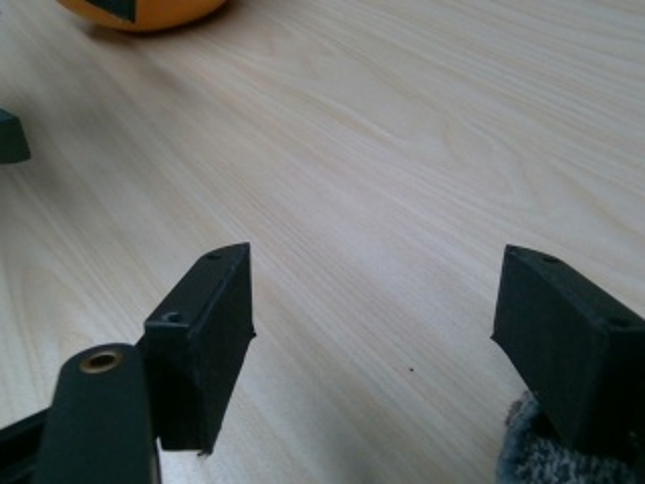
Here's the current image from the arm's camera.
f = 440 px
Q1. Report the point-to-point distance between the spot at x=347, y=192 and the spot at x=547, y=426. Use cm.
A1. 12.3 cm

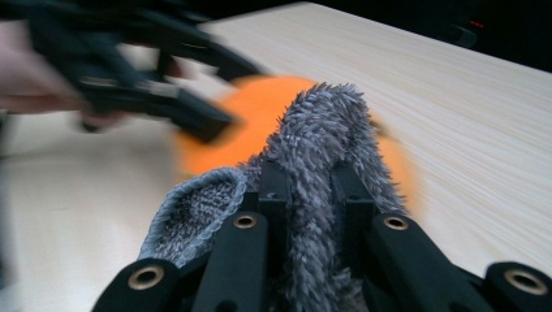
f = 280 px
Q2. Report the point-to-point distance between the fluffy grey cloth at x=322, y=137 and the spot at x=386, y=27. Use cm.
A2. 53.6 cm

